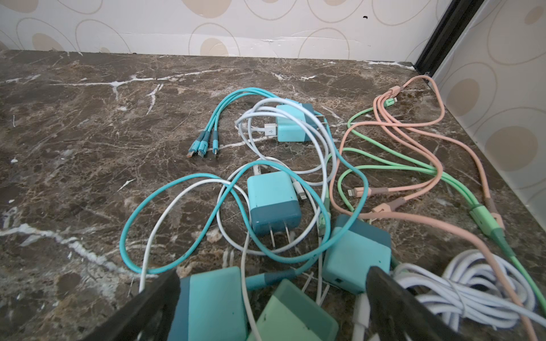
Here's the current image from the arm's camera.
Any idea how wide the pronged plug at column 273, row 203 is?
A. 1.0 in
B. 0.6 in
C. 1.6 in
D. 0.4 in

C

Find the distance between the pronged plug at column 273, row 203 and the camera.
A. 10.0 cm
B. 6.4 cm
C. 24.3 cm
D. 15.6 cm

D

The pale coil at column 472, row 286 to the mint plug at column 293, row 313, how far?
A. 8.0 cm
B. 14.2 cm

B

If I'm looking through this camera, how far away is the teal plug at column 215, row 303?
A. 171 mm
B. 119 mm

B

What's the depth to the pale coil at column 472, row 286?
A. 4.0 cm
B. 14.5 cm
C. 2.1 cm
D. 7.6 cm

B

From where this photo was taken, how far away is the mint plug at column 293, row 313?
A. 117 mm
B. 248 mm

A

